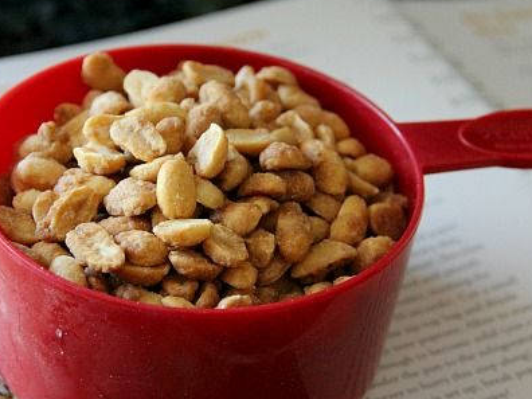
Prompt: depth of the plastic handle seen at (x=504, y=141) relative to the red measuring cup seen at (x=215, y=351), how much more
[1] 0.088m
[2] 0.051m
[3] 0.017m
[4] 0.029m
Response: [2] 0.051m

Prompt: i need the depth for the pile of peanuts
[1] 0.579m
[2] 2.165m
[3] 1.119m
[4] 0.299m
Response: [4] 0.299m

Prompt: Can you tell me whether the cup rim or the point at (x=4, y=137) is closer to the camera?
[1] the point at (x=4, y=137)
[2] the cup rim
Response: [2] the cup rim

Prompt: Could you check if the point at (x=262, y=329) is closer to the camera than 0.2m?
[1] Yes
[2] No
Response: [2] No

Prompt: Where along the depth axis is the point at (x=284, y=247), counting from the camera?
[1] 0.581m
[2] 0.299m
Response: [2] 0.299m

